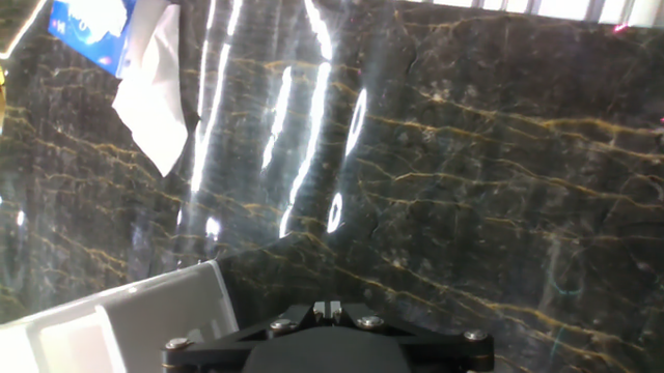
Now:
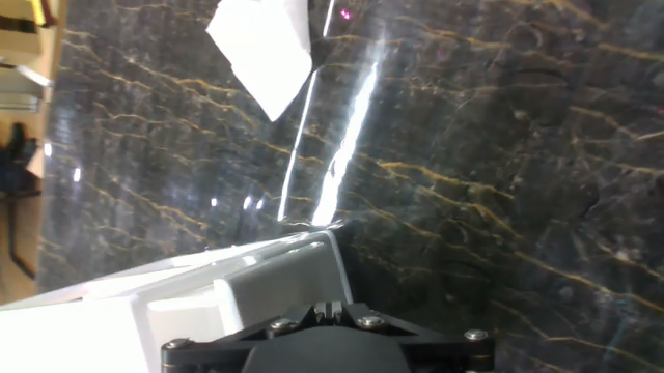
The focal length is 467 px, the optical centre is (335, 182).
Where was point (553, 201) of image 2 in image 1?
[352, 227]
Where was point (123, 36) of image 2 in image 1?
[52, 111]
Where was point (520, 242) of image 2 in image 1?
[336, 259]
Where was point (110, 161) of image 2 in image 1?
[49, 214]
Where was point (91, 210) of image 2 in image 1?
[37, 257]
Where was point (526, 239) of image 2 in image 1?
[339, 256]
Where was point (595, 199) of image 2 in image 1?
[375, 224]
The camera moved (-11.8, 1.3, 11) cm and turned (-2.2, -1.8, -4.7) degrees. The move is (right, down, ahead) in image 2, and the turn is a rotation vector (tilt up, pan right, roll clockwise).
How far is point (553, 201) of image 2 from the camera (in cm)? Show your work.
Same point in image 1: (352, 227)
Lens distortion: small
Corrected for the turn = (352, 227) rotated by (2.2, 1.8, 4.7) degrees = (364, 211)
Shift in x = 364 − 553 = -189 px
Pixels from centre = 364 − 335 = 29 px
Depth = (focal length × move right − pixels from centre × move ahead) ÷ shift = (467 × (-11.8) − 29 × 11) ÷ (-189) = (-5510.6 − 319) ÷ (-189) = -5829.6 ÷ (-189) = 30.8 cm
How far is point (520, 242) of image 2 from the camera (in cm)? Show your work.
Same point in image 1: (336, 259)
Lens distortion: small
Corrected for the turn = (336, 259) rotated by (2.2, 1.8, 4.7) degrees = (345, 241)
Shift in x = 345 − 520 = -175 px
Pixels from centre = 345 − 335 = 10 px
Depth = (focal length × move right − pixels from centre × move ahead) ÷ shift = (467 × (-11.8) − 10 × 11) ÷ (-175) = (-5510.6 − 110) ÷ (-175) = -5620.6 ÷ (-175) = 32.1 cm
